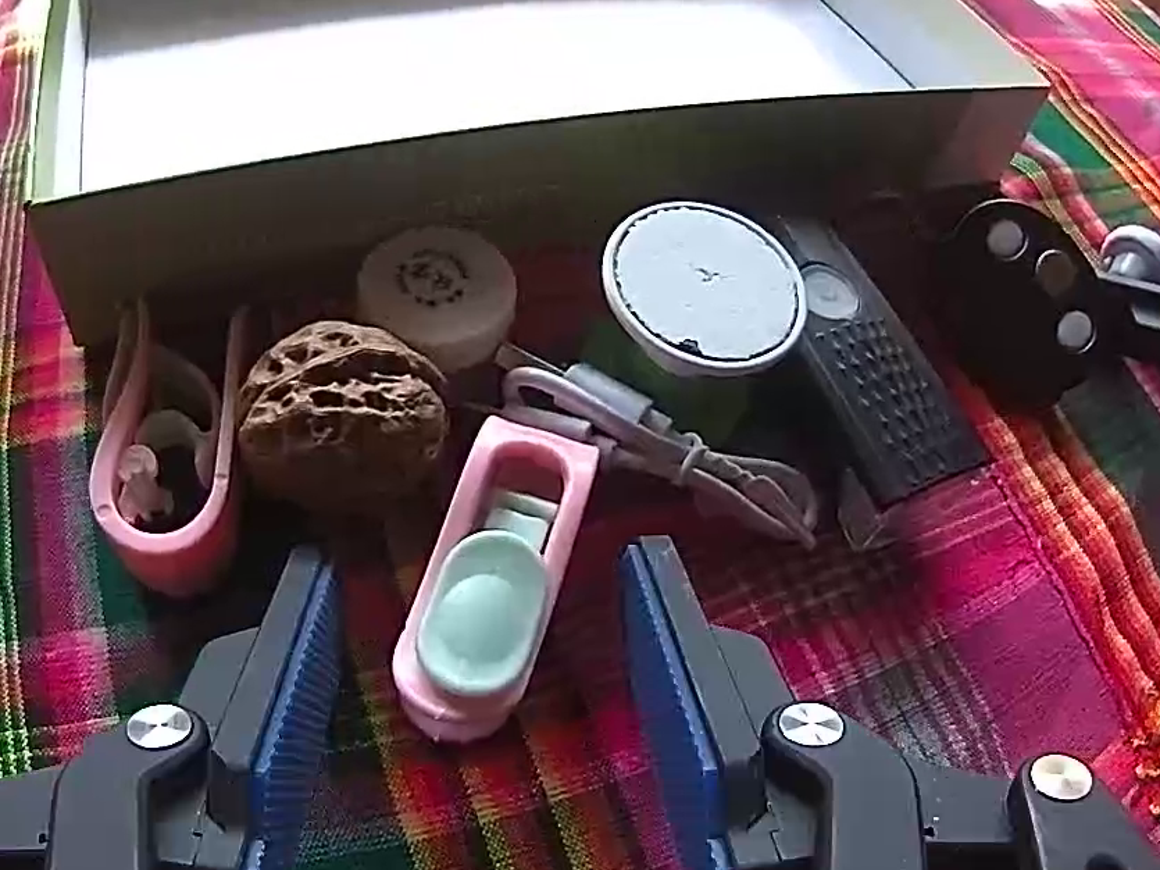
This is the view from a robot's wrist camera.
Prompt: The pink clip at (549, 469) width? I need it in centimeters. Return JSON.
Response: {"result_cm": 1.7}

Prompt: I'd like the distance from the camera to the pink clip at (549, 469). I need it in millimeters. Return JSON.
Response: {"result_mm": 121}

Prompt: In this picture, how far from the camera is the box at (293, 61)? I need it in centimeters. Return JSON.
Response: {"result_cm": 20.9}

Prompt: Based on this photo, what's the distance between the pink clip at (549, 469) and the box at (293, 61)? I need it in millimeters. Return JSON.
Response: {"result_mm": 140}

